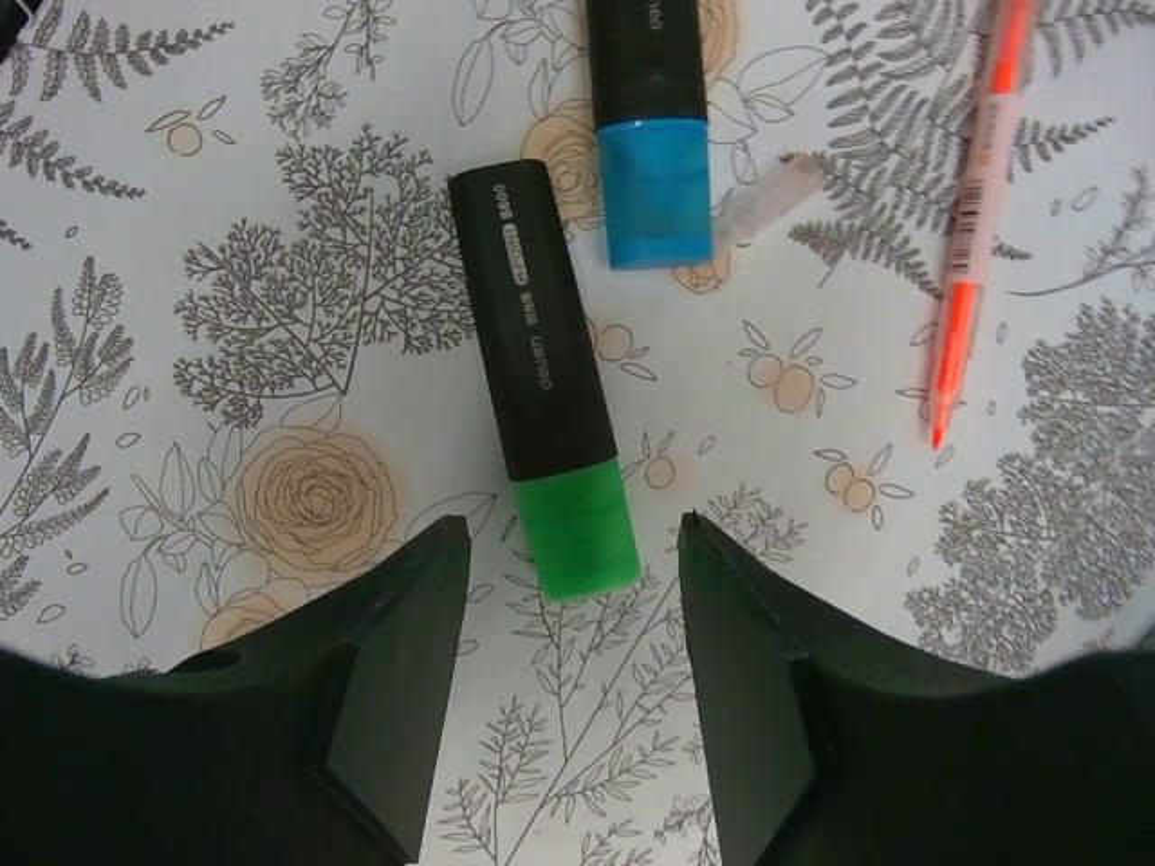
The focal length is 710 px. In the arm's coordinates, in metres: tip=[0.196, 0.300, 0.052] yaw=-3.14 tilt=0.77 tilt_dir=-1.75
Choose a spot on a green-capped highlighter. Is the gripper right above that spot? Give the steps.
Green-capped highlighter: pixel (551, 453)
Spot straight below the gripper: (557, 511)
Gap right in the picture ≈ -0.001 m
Gap up in the picture ≈ 0.014 m
Picture right, in the arm's axes = (cos(yaw), sin(yaw)) = (cos(-3.14), sin(-3.14)) = (-1.000, -0.002)
Picture up, in the arm's axes = (-sin(yaw), cos(yaw)) = (0.002, -1.000)
Move = gap right · picture right + gap up · picture up = -0.001 · (-1.000, -0.002) + 0.014 · (0.002, -1.000) = (0.001, -0.014) m
Goal = tip + move = (0.196, 0.300) + (0.001, -0.014) = (0.197, 0.286) m
Distance to move = √(0.001² + (-0.014)²) = 0.014 m
Lined up (within 0.02 m)? 0.014 < 0.02, so yes
